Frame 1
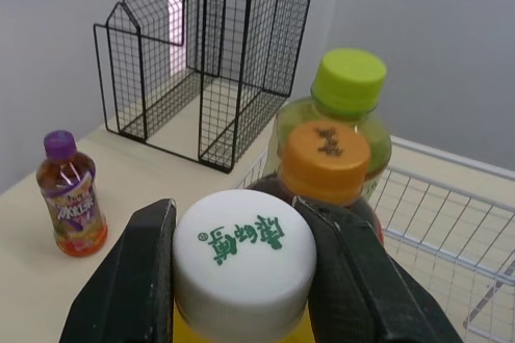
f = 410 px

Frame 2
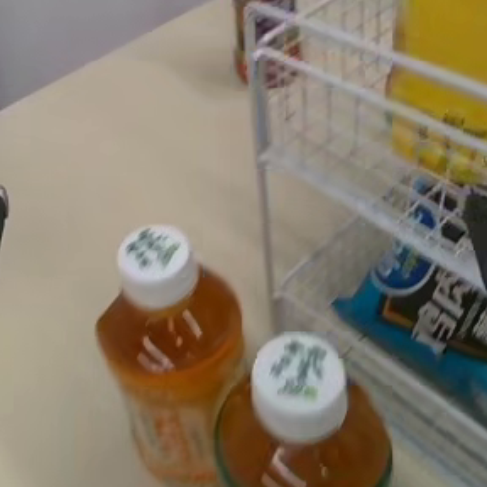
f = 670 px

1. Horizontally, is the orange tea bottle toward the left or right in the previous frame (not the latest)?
left
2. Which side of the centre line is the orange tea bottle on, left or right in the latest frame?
left
